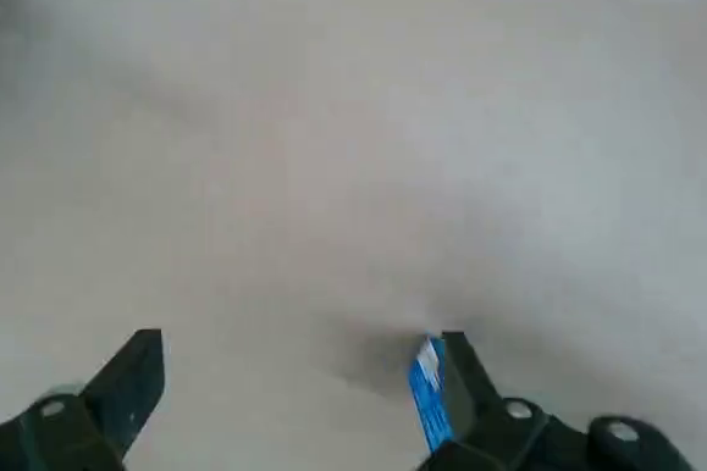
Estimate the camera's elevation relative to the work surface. 0.438 metres
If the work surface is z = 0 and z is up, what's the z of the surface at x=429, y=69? 0.000 metres
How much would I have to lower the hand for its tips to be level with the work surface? 0.298 metres
